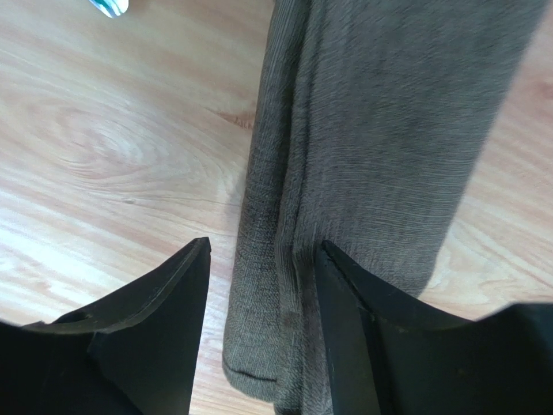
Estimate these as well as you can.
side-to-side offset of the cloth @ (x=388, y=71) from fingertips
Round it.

right: 0.05 m

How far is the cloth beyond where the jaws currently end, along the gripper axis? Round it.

0.04 m

